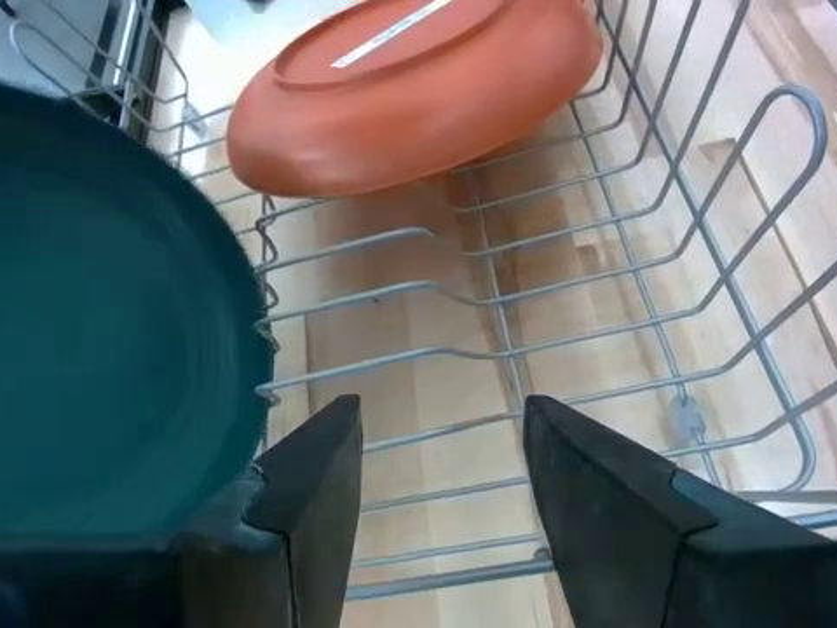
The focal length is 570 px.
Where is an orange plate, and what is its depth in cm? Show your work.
Pixel: (417, 81)
Opposite edges: (229, 131), (598, 38)
Span in pixels = sqrt((598 - 229)^2 + (131 - 38)^2) = 381 px
Physical span ≈ 15.9 cm
Depth = focal length * physical span / span in pixels = 570 * 15.9 / 381 = 23.8 cm
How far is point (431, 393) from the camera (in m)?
0.257
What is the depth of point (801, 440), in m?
0.209
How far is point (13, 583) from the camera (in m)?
0.035
